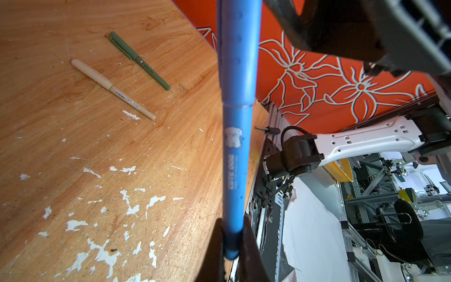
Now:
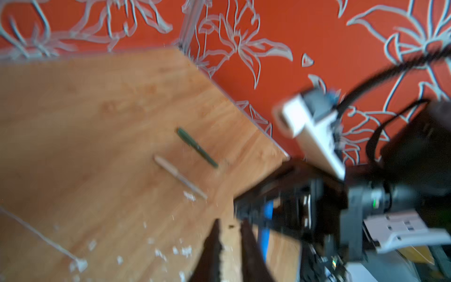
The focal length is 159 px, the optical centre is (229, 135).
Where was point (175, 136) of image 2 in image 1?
[106, 42]
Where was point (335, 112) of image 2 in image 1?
moved
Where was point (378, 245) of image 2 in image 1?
[322, 158]
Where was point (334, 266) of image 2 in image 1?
[282, 184]
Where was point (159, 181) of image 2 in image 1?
[84, 93]
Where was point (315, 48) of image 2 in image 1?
out of view
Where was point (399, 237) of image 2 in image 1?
[339, 150]
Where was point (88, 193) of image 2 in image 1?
out of view
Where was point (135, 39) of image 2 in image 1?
out of view
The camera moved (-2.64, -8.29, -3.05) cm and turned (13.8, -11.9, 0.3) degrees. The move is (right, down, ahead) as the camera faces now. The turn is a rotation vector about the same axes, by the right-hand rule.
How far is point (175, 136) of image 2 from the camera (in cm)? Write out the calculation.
Same point in image 1: (106, 42)
Lens distortion: small, but non-square pixels can throw off triangulation
Depth by eye ≈ 40.1 cm
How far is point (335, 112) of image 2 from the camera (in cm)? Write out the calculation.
Same point in image 1: it moved, so can't triangulate
Depth by eye ≈ 15.4 cm
